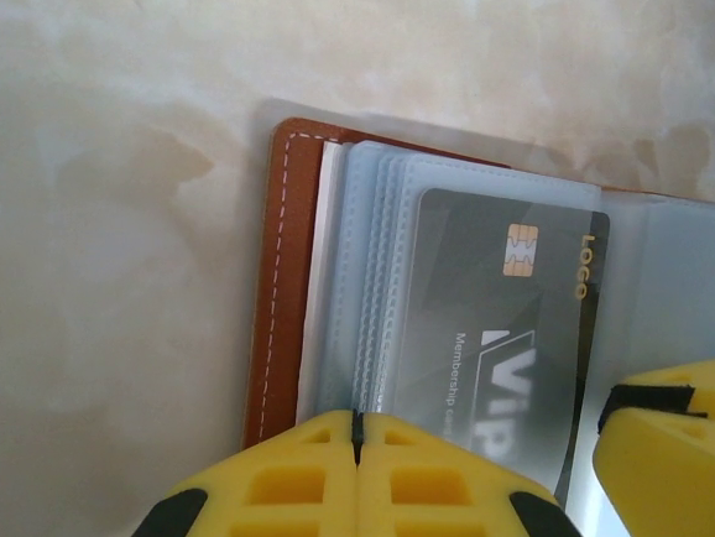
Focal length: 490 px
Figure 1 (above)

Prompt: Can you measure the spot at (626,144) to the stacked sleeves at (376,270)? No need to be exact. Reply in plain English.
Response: My estimate is 10 centimeters.

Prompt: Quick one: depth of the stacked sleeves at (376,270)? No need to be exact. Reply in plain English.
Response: I'd estimate 9 centimeters.

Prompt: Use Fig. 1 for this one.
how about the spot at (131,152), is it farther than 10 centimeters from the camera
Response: no

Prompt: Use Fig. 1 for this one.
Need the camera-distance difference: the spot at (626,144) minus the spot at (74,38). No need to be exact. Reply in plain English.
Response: Roughly 6 centimeters farther from the camera.

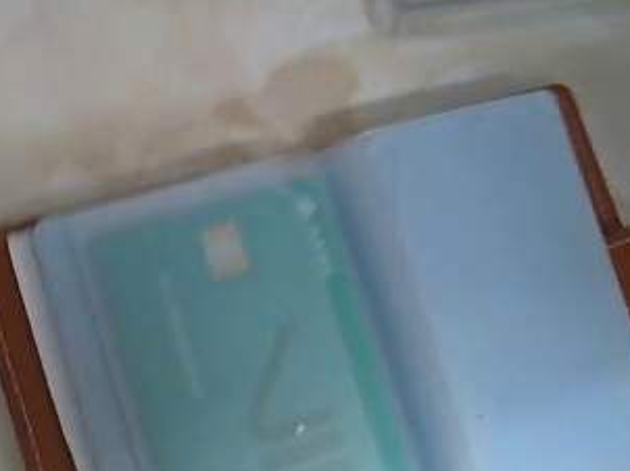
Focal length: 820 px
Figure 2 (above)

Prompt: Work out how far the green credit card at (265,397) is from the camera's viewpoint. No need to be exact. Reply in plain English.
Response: Somewhere near 17 centimeters.

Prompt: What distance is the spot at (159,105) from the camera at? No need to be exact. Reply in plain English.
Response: Around 19 centimeters.

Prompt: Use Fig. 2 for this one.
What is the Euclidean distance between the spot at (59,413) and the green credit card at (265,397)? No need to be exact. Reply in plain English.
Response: Best guess: 4 centimeters.

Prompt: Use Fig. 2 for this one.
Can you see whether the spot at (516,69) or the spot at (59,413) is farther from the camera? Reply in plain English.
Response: It's the spot at (516,69).

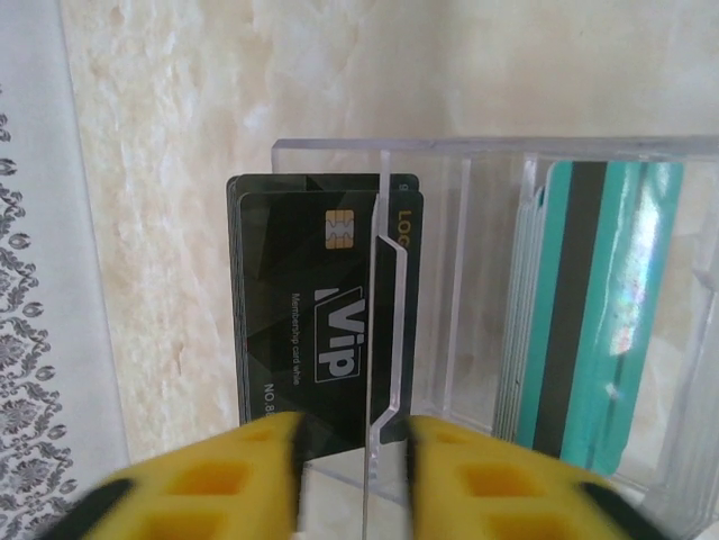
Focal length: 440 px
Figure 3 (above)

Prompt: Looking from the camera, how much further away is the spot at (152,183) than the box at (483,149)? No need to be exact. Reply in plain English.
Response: By about 14 centimeters.

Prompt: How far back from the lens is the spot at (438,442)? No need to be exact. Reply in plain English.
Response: Its depth is about 8 centimeters.

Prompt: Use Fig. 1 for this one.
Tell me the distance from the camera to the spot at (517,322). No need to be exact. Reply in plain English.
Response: Approximately 11 centimeters.

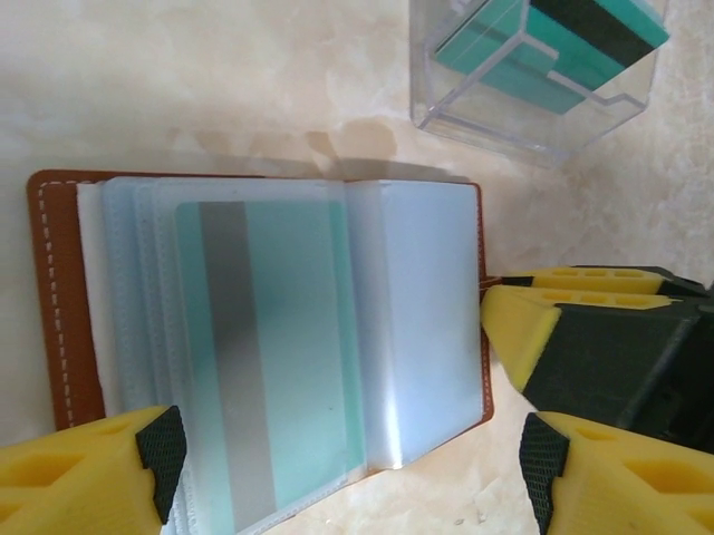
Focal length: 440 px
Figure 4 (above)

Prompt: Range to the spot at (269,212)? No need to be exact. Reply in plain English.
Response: Estimated at 12 centimeters.

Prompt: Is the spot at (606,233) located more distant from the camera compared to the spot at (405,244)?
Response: yes

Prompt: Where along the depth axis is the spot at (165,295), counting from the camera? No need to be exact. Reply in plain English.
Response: 10 centimeters from the camera.

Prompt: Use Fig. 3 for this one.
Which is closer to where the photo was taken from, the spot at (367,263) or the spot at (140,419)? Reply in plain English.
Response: Going with the spot at (367,263).

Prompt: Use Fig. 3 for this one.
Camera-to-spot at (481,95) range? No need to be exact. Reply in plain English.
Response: 15 centimeters.

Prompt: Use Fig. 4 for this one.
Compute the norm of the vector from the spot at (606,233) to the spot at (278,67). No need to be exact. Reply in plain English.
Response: Somewhere around 23 centimeters.

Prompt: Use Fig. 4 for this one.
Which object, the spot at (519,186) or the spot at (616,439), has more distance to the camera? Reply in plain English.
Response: The spot at (519,186) is further away.

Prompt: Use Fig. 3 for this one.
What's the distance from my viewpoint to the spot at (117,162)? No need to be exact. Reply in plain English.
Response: Around 31 centimeters.

